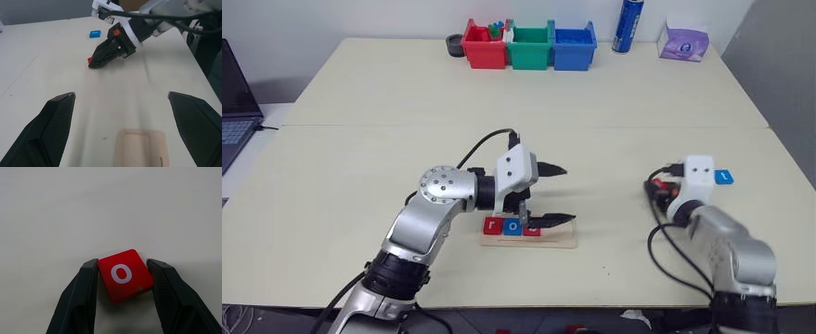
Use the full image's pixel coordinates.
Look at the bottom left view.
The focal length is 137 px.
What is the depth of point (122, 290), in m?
0.089
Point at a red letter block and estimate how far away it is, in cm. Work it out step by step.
Position in the image: (125, 275)
Edge pixels: (117, 253), (134, 294)
Size in pixels = sqrt((134 - 117)**2 + (294 - 253)**2) = 44 px
Actual size ~ 3.2 cm
Depth = focal length * actual size / size in pixels = 137 * 3.2 / 44 = 10.0 cm
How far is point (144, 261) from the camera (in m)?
0.112
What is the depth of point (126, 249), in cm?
12.0
